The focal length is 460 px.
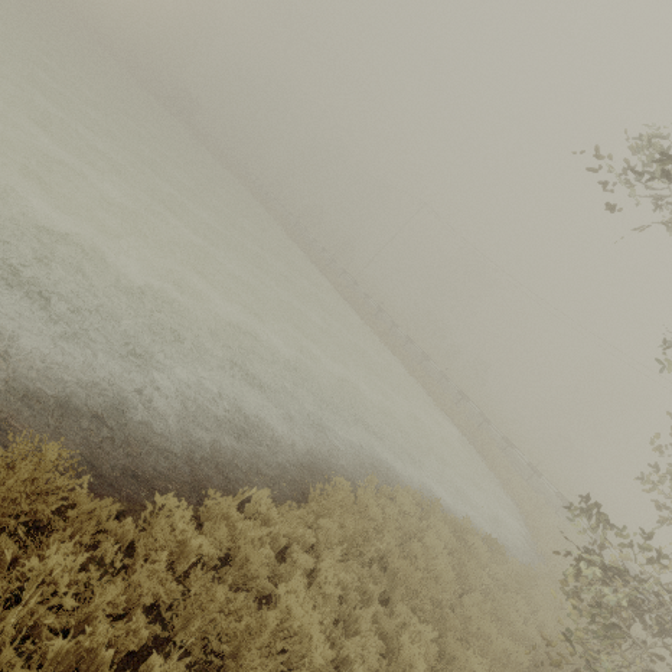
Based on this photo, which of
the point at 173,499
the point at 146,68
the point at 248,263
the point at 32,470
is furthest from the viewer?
the point at 146,68

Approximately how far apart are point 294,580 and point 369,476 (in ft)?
17.5

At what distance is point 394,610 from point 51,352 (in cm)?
631

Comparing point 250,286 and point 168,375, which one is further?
point 250,286

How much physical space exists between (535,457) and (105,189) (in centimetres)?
3496

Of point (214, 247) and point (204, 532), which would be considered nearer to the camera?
point (204, 532)

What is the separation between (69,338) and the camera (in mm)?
7294

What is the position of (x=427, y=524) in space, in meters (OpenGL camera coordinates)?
(2.08, -4.23, -10.88)

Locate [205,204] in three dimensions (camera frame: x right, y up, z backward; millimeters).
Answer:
(-7651, 7777, -26423)

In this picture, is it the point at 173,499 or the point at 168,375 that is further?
the point at 168,375

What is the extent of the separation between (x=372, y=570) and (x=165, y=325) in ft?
21.0

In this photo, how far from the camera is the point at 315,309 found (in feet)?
82.2

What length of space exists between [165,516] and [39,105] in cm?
1975

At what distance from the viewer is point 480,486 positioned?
1965cm

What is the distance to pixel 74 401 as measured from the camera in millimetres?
6266

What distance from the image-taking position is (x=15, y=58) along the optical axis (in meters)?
21.2

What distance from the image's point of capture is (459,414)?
27.6 meters

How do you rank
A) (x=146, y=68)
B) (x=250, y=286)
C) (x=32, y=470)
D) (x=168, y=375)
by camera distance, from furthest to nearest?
(x=146, y=68) → (x=250, y=286) → (x=168, y=375) → (x=32, y=470)

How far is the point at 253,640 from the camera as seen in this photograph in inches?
192

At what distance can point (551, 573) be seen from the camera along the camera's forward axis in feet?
49.5
